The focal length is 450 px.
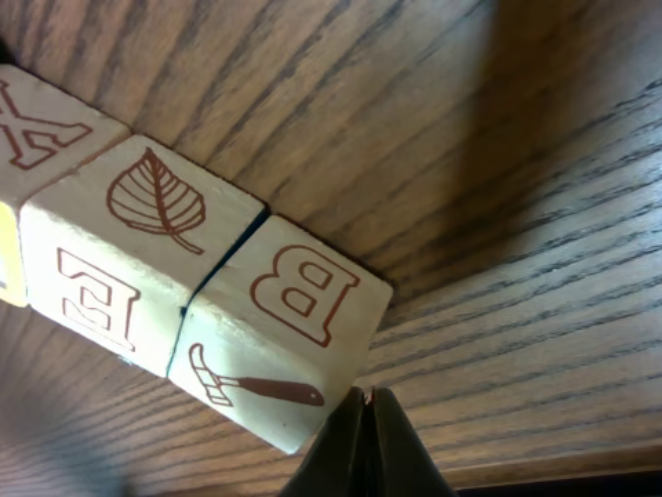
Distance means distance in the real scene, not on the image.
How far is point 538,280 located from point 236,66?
0.228ft

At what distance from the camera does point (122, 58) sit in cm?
8.8

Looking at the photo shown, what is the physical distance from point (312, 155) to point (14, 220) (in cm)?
5.4

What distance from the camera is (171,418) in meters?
0.18

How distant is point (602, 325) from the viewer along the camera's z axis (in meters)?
0.09

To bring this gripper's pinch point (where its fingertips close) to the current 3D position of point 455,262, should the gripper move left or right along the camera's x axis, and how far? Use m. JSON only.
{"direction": "right", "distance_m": 0.018}

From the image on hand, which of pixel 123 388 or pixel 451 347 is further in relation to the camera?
pixel 123 388

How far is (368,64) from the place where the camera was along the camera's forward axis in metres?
0.07

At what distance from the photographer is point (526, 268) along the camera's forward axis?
84 mm

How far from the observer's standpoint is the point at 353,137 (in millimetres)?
81

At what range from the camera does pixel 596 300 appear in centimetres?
8.3

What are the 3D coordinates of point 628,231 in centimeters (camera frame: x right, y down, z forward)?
(5.1, -0.3, 7.3)

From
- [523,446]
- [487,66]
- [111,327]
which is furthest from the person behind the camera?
[523,446]

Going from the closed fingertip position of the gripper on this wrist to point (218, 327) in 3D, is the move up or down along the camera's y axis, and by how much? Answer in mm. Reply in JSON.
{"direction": "up", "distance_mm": 21}

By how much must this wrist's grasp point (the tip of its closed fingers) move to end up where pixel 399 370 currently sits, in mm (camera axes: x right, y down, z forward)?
(11, -3, 21)

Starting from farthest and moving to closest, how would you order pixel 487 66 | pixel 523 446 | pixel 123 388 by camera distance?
pixel 123 388
pixel 523 446
pixel 487 66

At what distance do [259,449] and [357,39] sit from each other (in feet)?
0.50

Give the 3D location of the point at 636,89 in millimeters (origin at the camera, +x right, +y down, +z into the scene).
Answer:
(44, -23, 60)

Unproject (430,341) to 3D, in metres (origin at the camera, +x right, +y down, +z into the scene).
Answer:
(0.024, 0.022, 0.105)

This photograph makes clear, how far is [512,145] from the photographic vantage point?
72 mm

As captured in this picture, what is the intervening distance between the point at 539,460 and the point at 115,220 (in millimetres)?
121

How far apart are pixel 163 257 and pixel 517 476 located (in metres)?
0.12

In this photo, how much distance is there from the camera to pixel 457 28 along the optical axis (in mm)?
64

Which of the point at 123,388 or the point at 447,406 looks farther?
the point at 123,388

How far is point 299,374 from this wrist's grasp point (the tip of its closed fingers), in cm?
2.4

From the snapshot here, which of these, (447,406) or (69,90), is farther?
(447,406)
